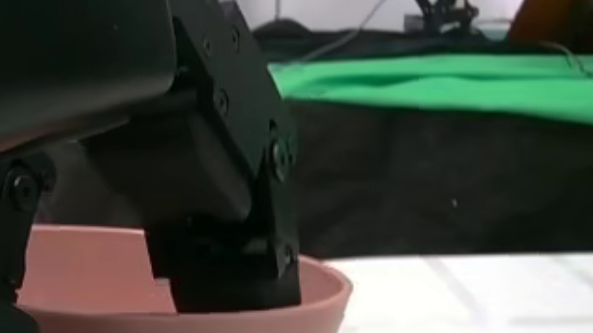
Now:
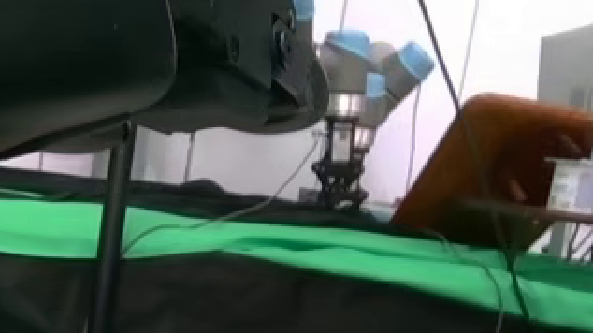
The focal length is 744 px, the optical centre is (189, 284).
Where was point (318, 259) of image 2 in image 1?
[407, 93]
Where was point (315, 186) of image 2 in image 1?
[416, 9]
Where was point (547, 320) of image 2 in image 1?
out of view
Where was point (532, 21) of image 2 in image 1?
out of view
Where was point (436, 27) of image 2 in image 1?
out of view
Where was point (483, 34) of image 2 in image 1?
out of view
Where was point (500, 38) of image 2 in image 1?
out of view
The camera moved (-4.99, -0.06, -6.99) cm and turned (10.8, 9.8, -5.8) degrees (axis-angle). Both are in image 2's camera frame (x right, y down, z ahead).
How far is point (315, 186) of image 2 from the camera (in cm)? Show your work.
Same point in image 1: (416, 9)
Lens distortion: small
Corrected for the turn = (416, 9) rotated by (-10.8, -9.8, 5.8) degrees = (293, 183)
Disparity in x = 293 − 315 = -22 px
Pixels from centre = 293 − 189 = 104 px
Depth = (focal length × move right − pixels from centre × move ahead) ÷ disparity = (744 × (-4.99) − 104 × (-6.99)) ÷ (-22) = (-3712.56 − (-726.96)) ÷ (-22) = -2985.6 ÷ (-22) = 135.7 cm
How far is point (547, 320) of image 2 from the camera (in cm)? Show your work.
Same point in image 1: out of view, so can't triangulate
Depth ≈ 84.9 cm
